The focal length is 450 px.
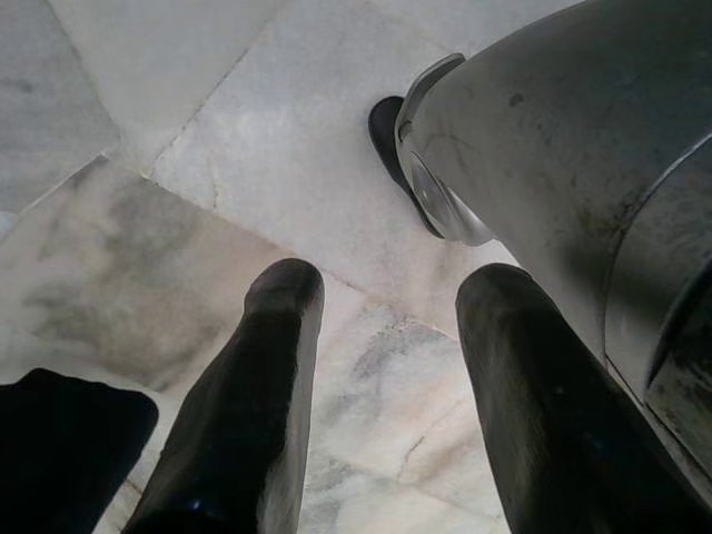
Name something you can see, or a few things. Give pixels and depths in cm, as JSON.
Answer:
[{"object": "marble floor", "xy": [224, 144], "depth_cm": 55.6}]

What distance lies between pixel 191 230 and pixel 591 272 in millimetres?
570

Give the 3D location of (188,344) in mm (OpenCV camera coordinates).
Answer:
(-246, 112, 647)

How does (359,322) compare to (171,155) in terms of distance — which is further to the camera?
(359,322)

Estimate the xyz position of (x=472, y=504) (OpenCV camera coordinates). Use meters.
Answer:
(0.194, 0.397, 0.737)

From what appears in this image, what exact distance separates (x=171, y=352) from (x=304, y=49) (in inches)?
17.98

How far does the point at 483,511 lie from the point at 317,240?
541 millimetres

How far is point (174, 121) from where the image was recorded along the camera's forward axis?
548 mm

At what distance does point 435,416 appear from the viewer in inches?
26.80

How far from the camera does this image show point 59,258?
0.61 m

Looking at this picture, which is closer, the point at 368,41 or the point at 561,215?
the point at 561,215

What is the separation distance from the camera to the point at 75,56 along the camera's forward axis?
1.722 ft

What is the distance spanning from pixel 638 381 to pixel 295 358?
6.9 cm

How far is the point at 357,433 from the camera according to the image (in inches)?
27.29

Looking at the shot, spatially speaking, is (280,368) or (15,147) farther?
(15,147)

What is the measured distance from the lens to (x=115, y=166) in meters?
0.57

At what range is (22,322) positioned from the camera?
0.64m

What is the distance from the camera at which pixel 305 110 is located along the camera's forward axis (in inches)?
21.38
